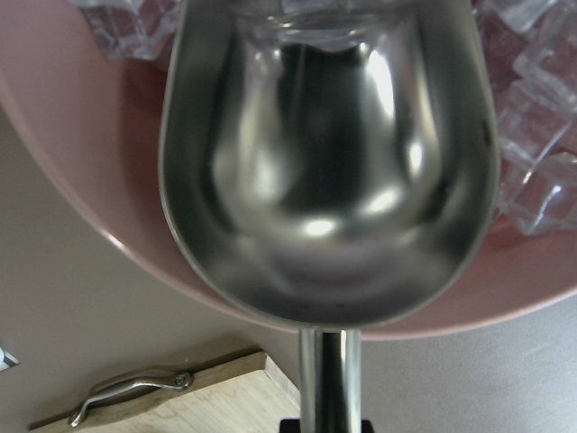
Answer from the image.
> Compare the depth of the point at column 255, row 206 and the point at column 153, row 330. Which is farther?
The point at column 153, row 330.
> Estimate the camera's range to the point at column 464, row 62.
12.3 centimeters.
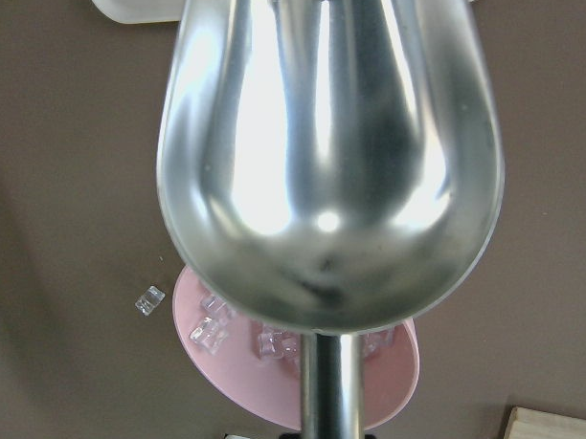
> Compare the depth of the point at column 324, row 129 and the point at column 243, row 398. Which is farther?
The point at column 243, row 398.
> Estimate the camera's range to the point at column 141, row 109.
39.9 centimeters.
